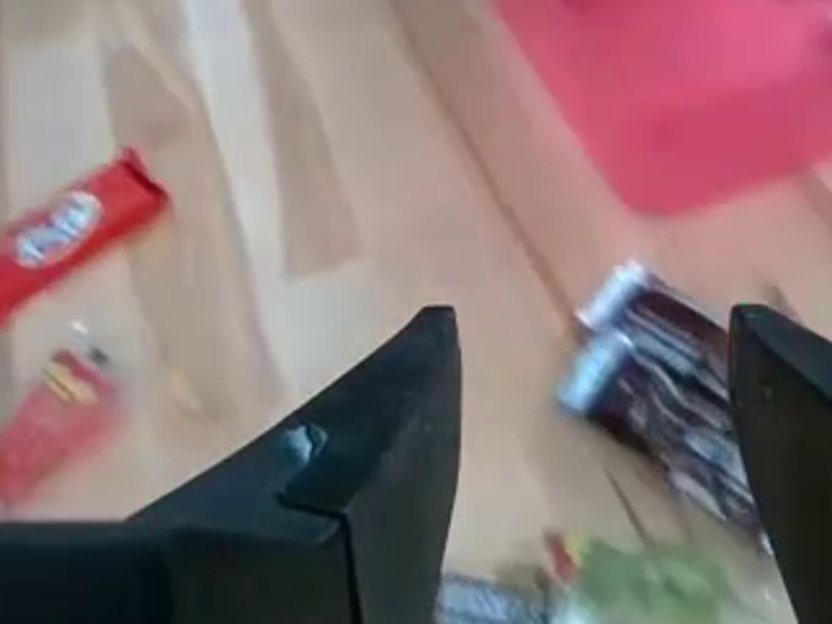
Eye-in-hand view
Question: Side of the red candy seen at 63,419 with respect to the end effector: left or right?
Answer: left

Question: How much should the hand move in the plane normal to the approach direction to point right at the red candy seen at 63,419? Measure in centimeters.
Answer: left: 16.6 cm / down: 10.4 cm

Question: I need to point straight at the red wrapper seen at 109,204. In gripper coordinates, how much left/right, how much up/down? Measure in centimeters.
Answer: left: 17.9 cm / down: 5.8 cm

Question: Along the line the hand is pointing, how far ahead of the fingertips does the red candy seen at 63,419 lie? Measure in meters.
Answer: 0.135 m

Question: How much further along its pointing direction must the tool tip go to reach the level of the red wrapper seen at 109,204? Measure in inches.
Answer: 8.3 in

